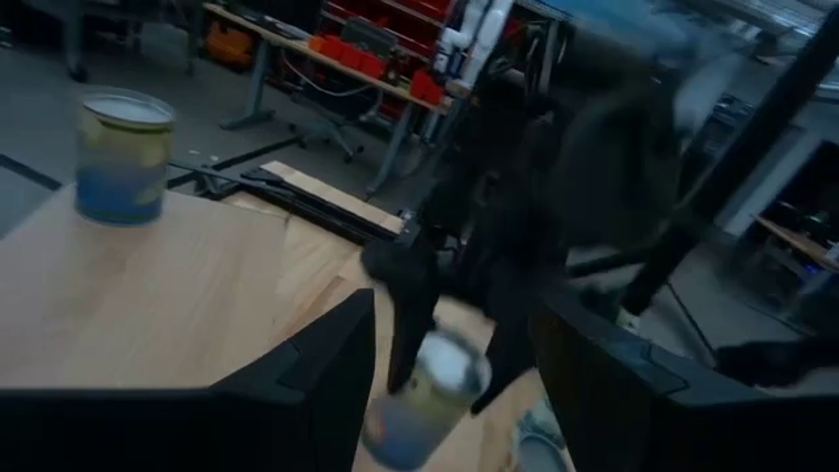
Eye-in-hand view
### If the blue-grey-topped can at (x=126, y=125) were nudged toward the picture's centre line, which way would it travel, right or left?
right

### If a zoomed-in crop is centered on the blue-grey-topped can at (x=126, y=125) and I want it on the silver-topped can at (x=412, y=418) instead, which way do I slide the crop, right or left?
right

